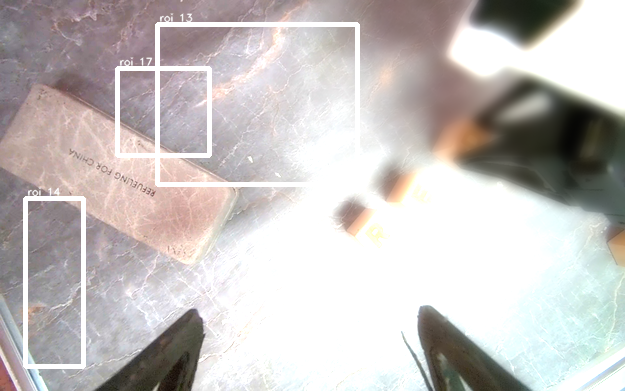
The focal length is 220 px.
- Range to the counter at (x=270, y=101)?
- 21.2 centimetres
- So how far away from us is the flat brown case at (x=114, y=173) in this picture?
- 16.6 centimetres
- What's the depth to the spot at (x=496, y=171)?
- 18.6 centimetres
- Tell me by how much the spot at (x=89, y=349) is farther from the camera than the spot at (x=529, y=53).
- 9.1 centimetres
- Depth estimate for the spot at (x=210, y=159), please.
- 20.7 centimetres
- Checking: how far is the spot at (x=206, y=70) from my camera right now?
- 20.7 centimetres
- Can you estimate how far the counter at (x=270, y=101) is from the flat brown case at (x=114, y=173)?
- 13.8 centimetres
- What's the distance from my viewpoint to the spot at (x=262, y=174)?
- 21.1 centimetres
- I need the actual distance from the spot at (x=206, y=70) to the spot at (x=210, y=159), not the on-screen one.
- 7.8 centimetres
